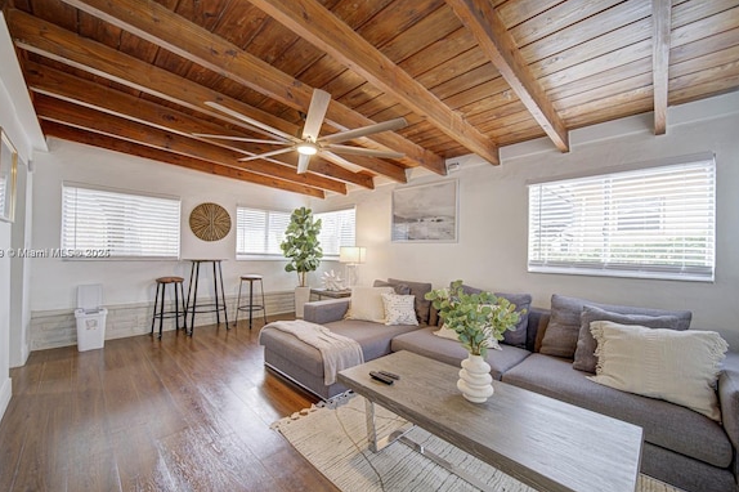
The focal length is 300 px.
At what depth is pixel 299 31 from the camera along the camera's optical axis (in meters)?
1.54

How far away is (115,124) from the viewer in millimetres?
3024

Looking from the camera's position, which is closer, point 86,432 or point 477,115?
point 86,432

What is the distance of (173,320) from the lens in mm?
4348

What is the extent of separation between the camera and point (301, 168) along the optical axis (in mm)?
2926

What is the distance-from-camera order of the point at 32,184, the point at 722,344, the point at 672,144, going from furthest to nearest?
the point at 32,184 > the point at 672,144 > the point at 722,344

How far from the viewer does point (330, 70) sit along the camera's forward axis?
2.12 metres

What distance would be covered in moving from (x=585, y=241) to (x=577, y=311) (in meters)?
0.78

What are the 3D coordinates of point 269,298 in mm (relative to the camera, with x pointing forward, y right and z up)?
(5511, -1913, -1003)

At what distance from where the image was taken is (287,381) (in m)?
2.78

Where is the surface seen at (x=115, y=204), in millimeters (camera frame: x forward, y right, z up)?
(3924, -3505, 567)

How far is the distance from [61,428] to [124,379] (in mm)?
772

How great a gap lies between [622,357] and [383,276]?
310 cm

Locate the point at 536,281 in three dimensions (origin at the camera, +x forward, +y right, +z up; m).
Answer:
(3.21, 1.75, -0.38)

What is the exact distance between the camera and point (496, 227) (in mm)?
3545

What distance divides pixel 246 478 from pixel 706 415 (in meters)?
2.52

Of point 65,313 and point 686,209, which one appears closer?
point 686,209

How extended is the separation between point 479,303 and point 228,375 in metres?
2.53

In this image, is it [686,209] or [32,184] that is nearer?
[686,209]

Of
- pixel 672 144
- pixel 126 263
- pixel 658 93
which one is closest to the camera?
pixel 658 93

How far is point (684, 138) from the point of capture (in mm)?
2528

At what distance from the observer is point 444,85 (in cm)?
230

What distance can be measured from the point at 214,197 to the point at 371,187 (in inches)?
103
